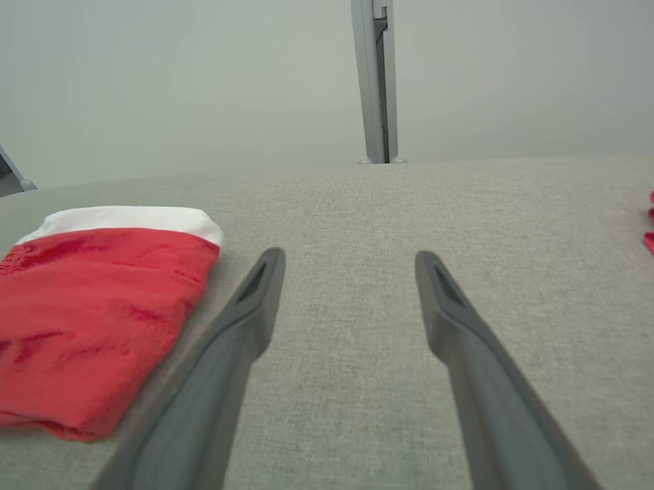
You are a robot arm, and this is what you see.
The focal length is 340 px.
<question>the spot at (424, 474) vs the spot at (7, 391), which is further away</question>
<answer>the spot at (7, 391)</answer>
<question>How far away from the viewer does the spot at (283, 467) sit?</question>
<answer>14.2 cm</answer>
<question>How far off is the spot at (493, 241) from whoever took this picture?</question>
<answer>22.8 cm</answer>
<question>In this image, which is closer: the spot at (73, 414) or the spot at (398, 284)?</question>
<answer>the spot at (73, 414)</answer>
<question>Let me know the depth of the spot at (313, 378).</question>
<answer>16.9 cm</answer>
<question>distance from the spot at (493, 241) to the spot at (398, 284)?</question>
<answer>8.0 cm</answer>
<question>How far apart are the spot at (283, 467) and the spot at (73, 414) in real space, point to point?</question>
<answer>9.3 cm</answer>
